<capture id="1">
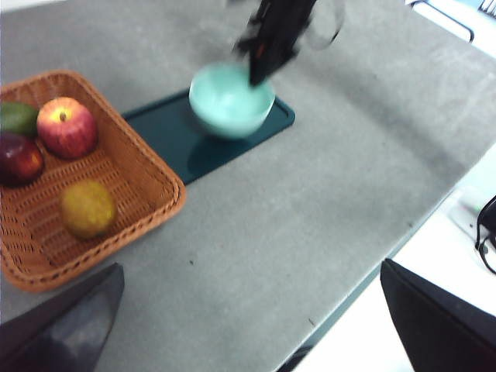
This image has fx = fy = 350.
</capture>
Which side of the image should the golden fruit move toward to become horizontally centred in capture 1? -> right
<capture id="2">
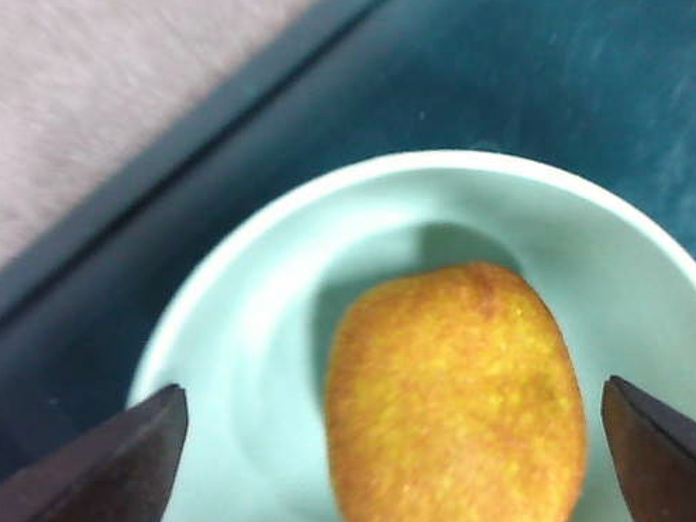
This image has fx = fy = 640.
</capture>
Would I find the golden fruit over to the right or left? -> right
